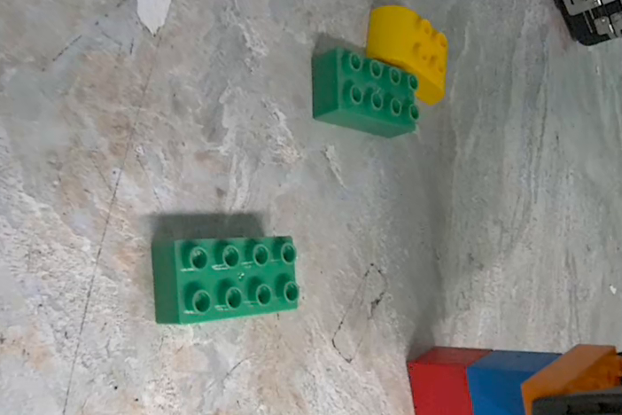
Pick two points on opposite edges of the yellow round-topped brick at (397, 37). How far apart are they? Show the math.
Physical size ~ 5.8 cm
Edge pixels: (371, 14), (445, 79)
Size in pixels = sqrt((445 - 371)**2 + (79 - 14)**2) = 98 px
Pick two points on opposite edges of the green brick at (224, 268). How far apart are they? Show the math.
Physical size ~ 3.1 cm
Edge pixels: (223, 239), (228, 317)
Size in pixels = sqrt((228 - 223)**2 + (317 - 239)**2) = 78 px
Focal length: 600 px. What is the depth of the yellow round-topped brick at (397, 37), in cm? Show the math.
Depth = focal length * physical size / size in pixels = 600 * 5.8 / 98 = 35.5 cm
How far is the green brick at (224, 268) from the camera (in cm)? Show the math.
Depth = focal length * physical size / size in pixels = 600 * 3.1 / 78 = 23.8 cm
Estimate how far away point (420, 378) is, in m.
0.348
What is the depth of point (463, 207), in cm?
40.4
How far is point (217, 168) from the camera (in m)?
0.277
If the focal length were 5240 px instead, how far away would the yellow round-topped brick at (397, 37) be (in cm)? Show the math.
Depth = focal length * physical size / size in pixels = 5240 * 5.8 / 98 = 310.1 cm
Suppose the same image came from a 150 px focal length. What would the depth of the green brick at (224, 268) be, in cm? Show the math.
Depth = focal length * physical size / size in pixels = 150 * 3.1 / 78 = 6.0 cm
